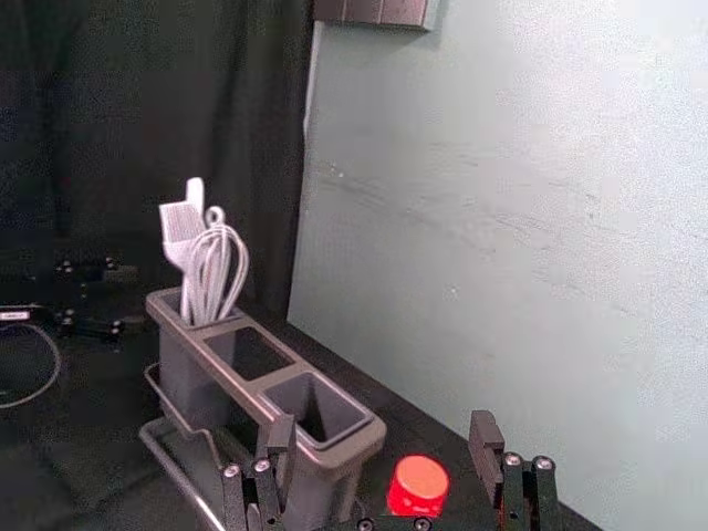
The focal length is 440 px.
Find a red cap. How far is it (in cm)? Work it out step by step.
Pixel: (418, 479)
Edge pixels: (391, 481), (448, 493)
Apparent size = √((448 - 391)² + (493 - 481)²) = 58 px
Actual size ≈ 3.1 cm
Depth = focal length · actual size / apparent size = 440 · 3.1 / 58 = 23.5 cm
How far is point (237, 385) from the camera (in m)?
0.291
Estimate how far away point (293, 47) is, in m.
0.887
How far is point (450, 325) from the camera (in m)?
0.847
